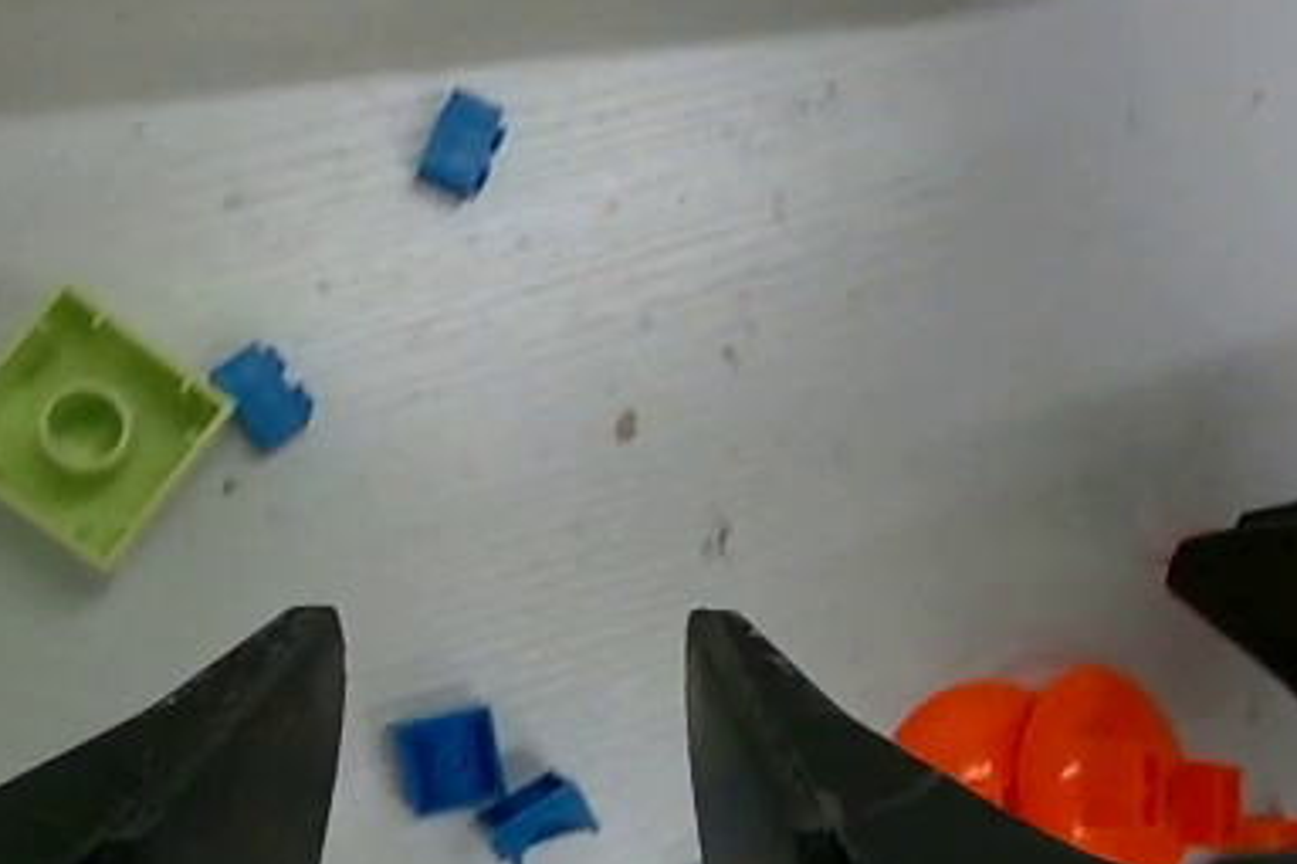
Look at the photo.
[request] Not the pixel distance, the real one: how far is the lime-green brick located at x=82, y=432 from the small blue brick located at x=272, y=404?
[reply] 3.1 centimetres
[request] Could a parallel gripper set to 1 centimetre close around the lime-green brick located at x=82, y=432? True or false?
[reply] false
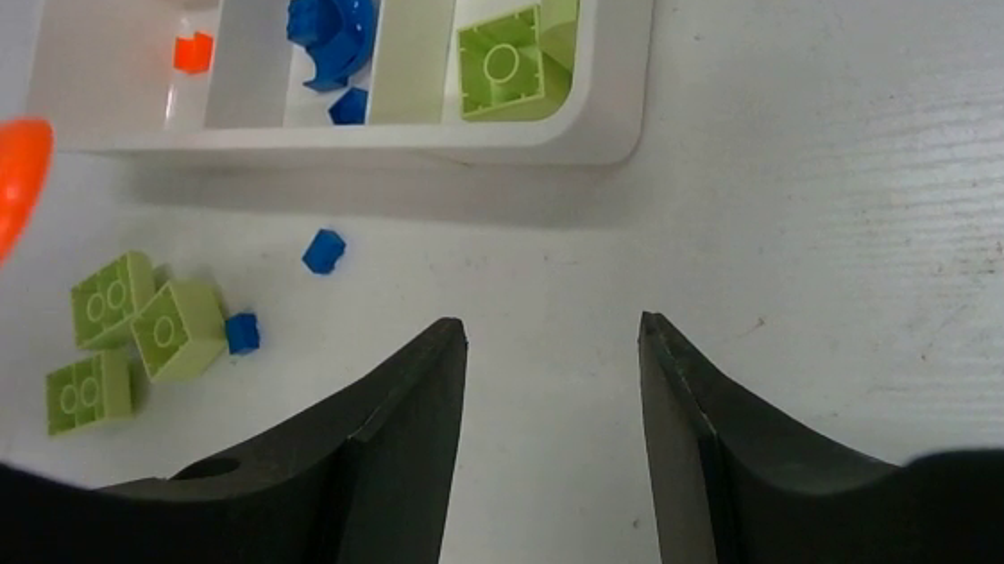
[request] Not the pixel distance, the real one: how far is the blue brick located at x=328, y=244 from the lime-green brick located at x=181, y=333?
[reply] 8.0 centimetres
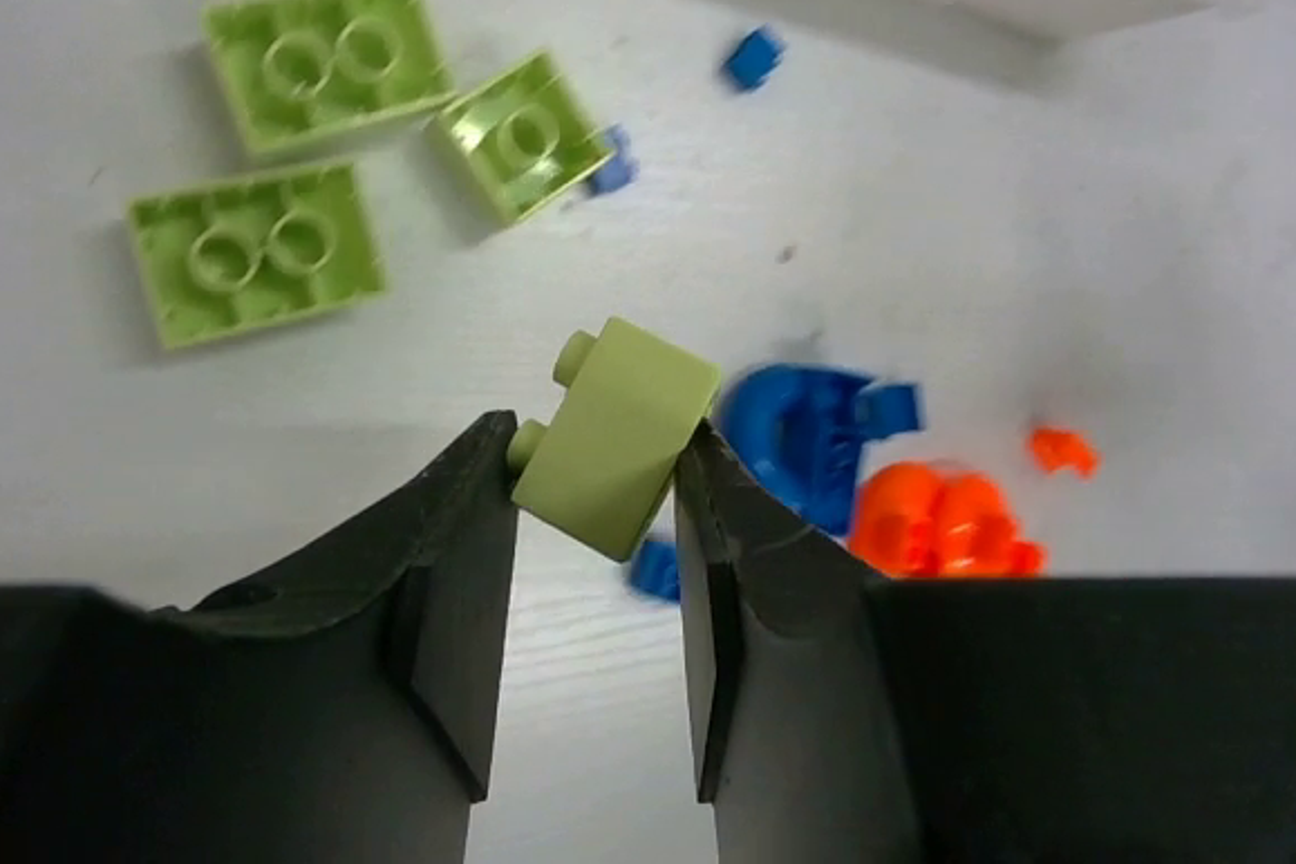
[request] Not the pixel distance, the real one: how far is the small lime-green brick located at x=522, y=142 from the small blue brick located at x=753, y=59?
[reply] 7.9 centimetres
